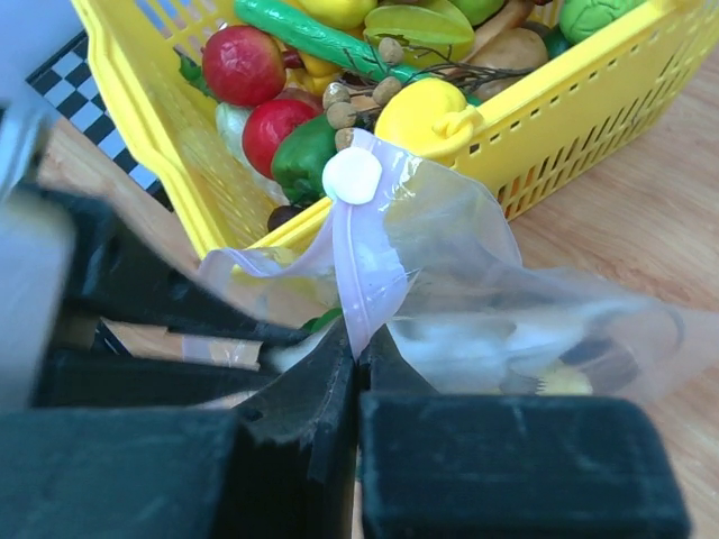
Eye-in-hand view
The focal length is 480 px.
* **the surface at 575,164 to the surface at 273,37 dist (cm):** 29.8
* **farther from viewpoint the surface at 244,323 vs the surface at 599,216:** surface at 599,216
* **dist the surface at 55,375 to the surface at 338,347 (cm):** 6.2
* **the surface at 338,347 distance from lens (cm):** 11.5
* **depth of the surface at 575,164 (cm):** 43.2
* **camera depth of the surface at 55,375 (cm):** 10.8
